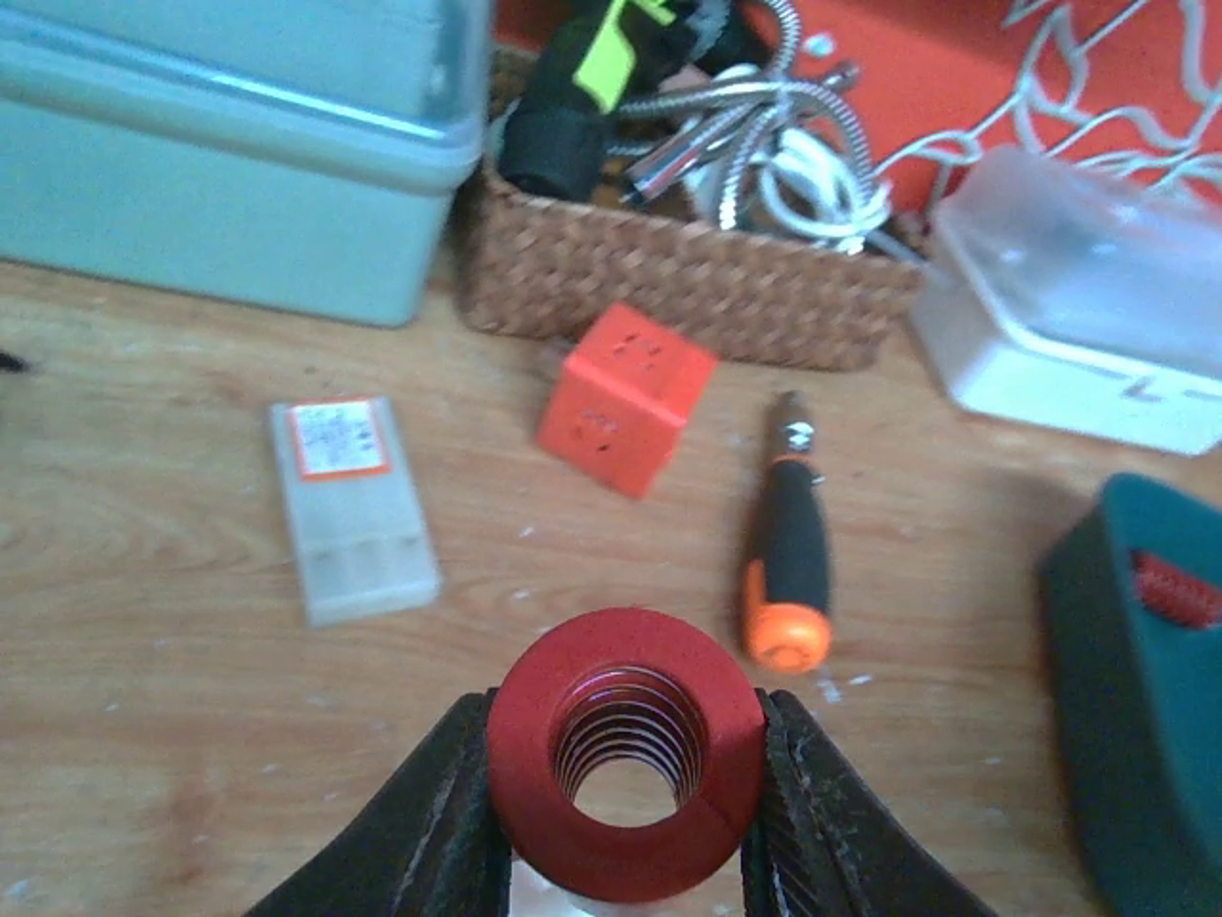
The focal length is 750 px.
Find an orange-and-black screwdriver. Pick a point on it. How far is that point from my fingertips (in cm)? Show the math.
Where the fingertips would meet: at (629, 729), depth ≈ 9.5 cm
Orange-and-black screwdriver: at (787, 583), depth ≈ 31.1 cm
Forward = object depth - fingertip depth = 31.1 - 9.5 = 21.6 cm
Right of the fingertips ≈ 6.8 cm
Down from the fingertips ≈ 1.5 cm
Total distance = √(forward² + right² + down²) = √(21.6² + 6.8² + 1.5²) = 22.7 cm
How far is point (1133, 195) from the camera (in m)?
0.51
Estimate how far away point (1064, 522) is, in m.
0.47
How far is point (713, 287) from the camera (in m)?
0.40
